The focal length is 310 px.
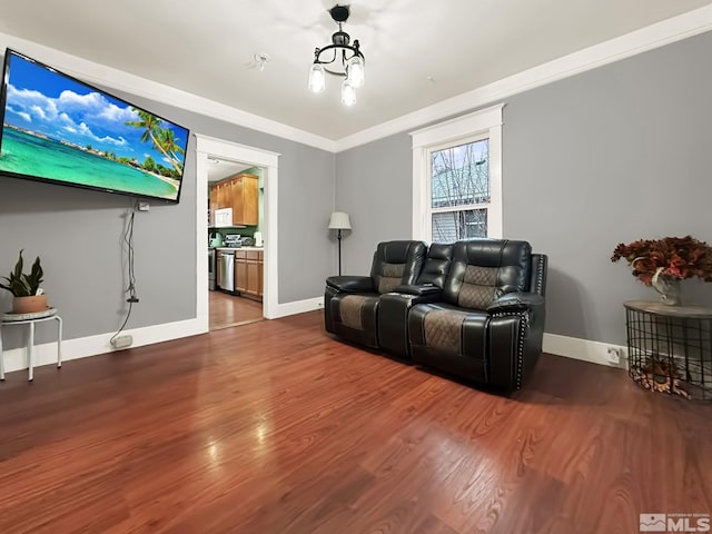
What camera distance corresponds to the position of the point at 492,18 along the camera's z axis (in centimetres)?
220

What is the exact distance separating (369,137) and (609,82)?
8.49ft

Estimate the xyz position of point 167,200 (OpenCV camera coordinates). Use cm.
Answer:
(-187, -66, 307)

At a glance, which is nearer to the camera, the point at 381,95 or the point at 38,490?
the point at 38,490

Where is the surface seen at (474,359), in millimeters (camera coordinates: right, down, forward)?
(791, 620, 2066)

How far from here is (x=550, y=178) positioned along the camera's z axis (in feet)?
9.20

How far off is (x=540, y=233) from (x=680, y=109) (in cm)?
122

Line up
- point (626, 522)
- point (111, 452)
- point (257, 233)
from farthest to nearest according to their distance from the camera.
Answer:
point (257, 233) > point (111, 452) > point (626, 522)

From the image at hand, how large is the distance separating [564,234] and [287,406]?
8.78 ft

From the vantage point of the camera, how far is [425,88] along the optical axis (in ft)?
10.5

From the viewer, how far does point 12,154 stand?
2025mm

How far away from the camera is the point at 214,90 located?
3215mm

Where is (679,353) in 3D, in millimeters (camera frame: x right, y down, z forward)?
(2342, 625, 2242)

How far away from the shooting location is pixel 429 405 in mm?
1889

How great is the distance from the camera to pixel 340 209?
476 cm

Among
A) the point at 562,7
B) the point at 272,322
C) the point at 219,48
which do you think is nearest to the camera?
the point at 562,7

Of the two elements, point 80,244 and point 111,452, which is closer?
point 111,452

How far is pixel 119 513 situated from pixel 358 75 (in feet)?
8.29

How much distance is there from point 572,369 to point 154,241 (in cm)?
395

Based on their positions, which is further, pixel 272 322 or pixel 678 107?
pixel 272 322

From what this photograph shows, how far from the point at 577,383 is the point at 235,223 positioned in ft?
19.2

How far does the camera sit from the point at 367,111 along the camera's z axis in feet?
12.2

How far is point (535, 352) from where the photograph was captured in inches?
86.4
